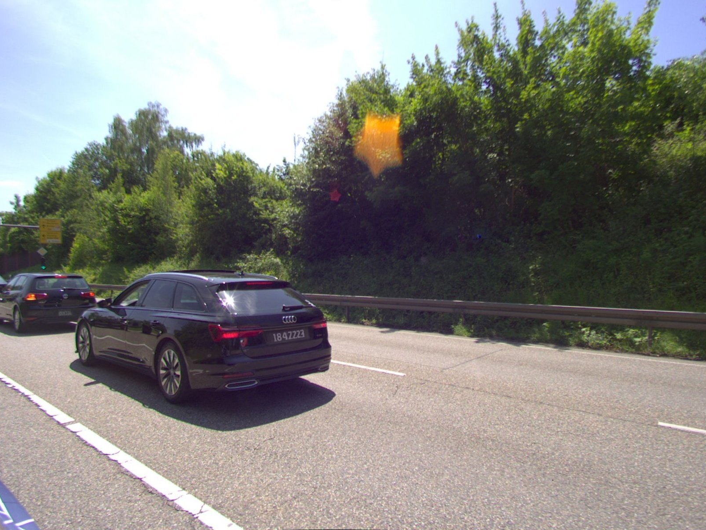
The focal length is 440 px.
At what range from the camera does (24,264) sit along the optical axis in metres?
60.7

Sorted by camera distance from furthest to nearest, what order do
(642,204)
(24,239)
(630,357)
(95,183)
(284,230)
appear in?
(24,239)
(95,183)
(284,230)
(642,204)
(630,357)

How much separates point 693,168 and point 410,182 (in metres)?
7.86

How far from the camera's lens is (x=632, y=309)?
407 inches

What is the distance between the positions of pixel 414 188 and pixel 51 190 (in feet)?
197

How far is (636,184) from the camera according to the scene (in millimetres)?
12882

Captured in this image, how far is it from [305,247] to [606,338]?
13.3 meters

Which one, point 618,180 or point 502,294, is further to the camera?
point 618,180

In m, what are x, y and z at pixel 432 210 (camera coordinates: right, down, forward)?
(3.11, -2.10, 17.40)

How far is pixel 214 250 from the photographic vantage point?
2679 cm

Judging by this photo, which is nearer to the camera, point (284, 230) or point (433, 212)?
point (433, 212)

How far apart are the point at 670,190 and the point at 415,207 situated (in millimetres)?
7519

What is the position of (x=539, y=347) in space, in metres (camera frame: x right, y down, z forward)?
(3.85, 1.66, 9.24)

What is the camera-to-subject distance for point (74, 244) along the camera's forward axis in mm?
45031

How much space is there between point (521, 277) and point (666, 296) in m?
3.34

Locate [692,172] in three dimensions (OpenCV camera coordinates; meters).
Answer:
(9.17, -2.44, 12.21)

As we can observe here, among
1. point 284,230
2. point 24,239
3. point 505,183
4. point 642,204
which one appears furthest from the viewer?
point 24,239

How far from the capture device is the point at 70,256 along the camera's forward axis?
154ft

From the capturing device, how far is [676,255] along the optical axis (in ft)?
35.1

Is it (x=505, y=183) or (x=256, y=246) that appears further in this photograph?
(x=256, y=246)

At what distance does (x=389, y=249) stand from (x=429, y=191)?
3832 mm

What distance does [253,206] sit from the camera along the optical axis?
24081 millimetres

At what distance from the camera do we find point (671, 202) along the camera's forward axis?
11926mm
